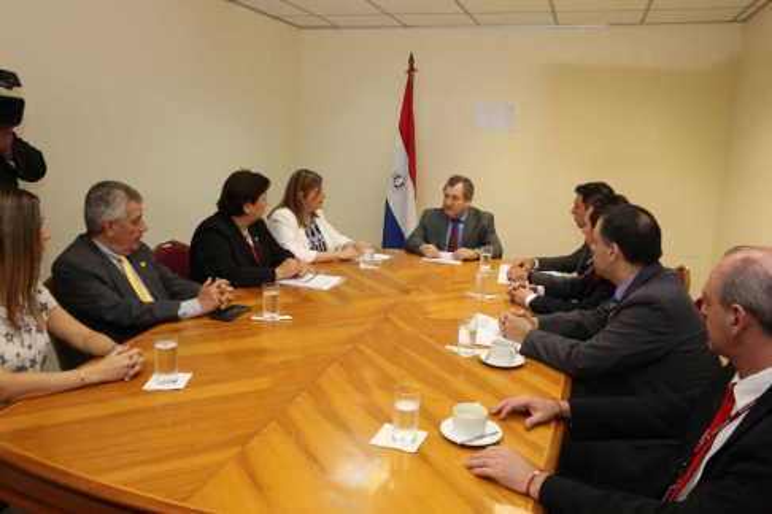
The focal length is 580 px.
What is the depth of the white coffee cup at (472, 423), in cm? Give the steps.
Opposite edges: (469, 402), (469, 439)
Actual size: about 9.6 cm
Size in the image = 439 - 402 = 37 px
Depth = focal length * actual size / size in the image = 580 * 9.6 / 37 = 150.5 cm
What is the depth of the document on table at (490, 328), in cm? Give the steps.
Opposite edges: (486, 314), (486, 346)
Actual size: about 13.3 cm
Size in the image = 346 - 314 = 32 px
Depth = focal length * actual size / size in the image = 580 * 13.3 / 32 = 241.1 cm
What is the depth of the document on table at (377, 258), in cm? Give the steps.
Opposite edges: (352, 260), (393, 255)
Actual size: about 28.6 cm
Size in the image = sqrt((393 - 352)^2 + (260 - 255)^2) = 41 px
Depth = focal length * actual size / size in the image = 580 * 28.6 / 41 = 404.6 cm
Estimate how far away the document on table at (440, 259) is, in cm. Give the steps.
Opposite edges: (421, 257), (462, 261)
Actual size: about 28.2 cm
Size in the image = sqrt((462 - 421)^2 + (261 - 257)^2) = 41 px
Depth = focal length * actual size / size in the image = 580 * 28.2 / 41 = 398.9 cm
